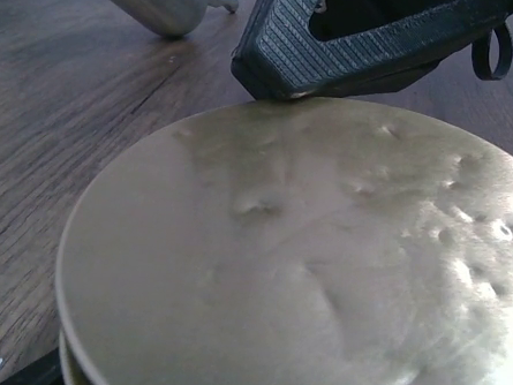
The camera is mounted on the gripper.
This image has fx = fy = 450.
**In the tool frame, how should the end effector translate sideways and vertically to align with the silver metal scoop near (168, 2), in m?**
Left: 0.105 meters and up: 0.055 meters.

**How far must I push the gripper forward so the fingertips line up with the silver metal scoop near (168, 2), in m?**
Approximately 0.266 meters.

